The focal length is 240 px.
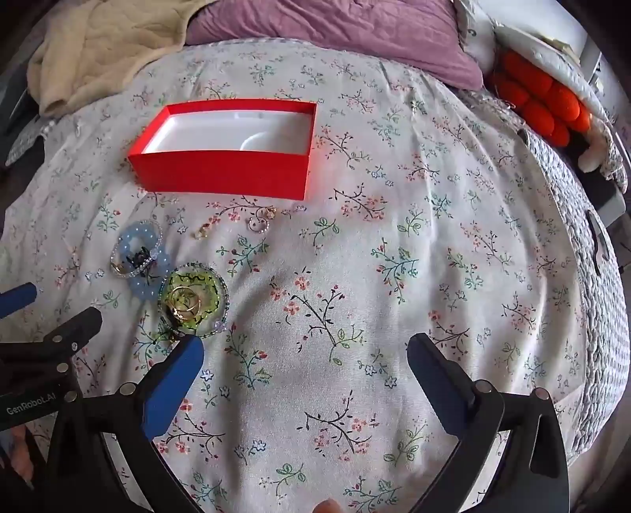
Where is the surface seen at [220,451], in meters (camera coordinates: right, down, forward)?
(-0.063, 0.132, 0.128)

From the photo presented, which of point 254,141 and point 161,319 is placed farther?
point 254,141

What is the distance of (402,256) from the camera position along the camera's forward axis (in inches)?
8.07

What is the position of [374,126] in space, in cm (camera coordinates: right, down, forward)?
(8.8, -18.9, 28.0)

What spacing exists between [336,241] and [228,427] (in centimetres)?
17.0

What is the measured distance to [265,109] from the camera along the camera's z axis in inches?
8.68

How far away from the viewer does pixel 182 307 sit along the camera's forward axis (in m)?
0.173

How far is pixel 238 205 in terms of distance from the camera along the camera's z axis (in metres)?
0.217

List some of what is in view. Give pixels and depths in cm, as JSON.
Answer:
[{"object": "red box", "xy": [225, 178], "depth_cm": 20.3}, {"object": "floral bedsheet", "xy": [394, 276], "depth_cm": 19.7}]

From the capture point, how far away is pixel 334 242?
0.667ft

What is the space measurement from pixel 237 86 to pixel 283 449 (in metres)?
0.446

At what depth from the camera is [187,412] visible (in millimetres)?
138

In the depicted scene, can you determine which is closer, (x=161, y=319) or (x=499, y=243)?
(x=161, y=319)

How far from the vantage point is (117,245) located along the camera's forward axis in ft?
0.614

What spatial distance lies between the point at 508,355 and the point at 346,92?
400mm

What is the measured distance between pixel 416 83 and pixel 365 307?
0.423 m

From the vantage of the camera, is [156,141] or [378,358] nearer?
[378,358]

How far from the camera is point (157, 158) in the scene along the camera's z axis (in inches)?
6.95
